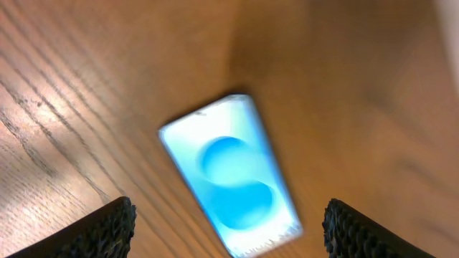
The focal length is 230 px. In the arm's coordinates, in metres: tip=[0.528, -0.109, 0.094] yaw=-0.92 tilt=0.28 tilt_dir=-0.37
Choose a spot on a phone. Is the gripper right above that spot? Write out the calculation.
Phone: at (216, 142)
Where the gripper would land: (202, 138)
Error right in the image ≈ 0.011 m
Error up in the image ≈ -0.004 m
Image right, in the arm's axes = (cos(yaw), sin(yaw)) = (cos(-0.92), sin(-0.92)) = (0.606, -0.796)
Image up, in the arm's axes = (-sin(yaw), cos(yaw)) = (0.796, 0.606)
Move = error right * image right + error up * image up = 0.011 * (0.606, -0.796) + (-0.004) * (0.796, 0.606) = (0.003, -0.011) m
New position = tip + move = (0.528, -0.109) + (0.003, -0.011) = (0.531, -0.120) m
Distance to move = sqrt(0.003^2 + (-0.011)^2) = 0.011 m
Lined up (within 0.02 m)? 0.011 < 0.02, so yes
